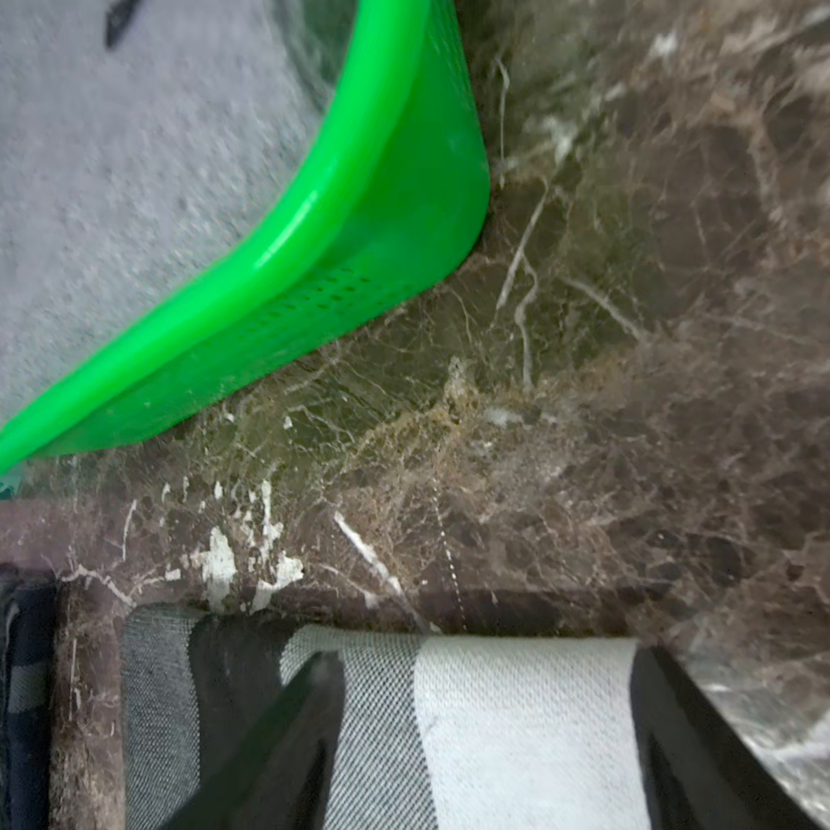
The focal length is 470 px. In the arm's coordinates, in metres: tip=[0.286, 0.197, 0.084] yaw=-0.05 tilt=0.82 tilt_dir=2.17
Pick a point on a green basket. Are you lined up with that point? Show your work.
Green basket: at (371, 226)
Spot straight below the gripper: (605, 605)
Gap right in the picture: about -0.040 m
Gap up in the picture: about 0.104 m
Picture right, in the arm's axes = (cos(yaw), sin(yaw)) = (cos(-0.05), sin(-0.05)) = (0.999, -0.050)
Picture up, in the arm's axes = (-sin(yaw), cos(yaw)) = (0.050, 0.999)
Move = gap right * picture right + gap up * picture up = -0.040 * (0.999, -0.050) + 0.104 * (0.050, 0.999) = (-0.035, 0.106) m
New position = tip + move = (0.286, 0.197) + (-0.035, 0.106) = (0.251, 0.303) m
Length of the move = sqrt((-0.035)^2 + 0.106^2) = 0.112 m
Lined up (within 0.02 m)? 0.112 >= 0.02, so no
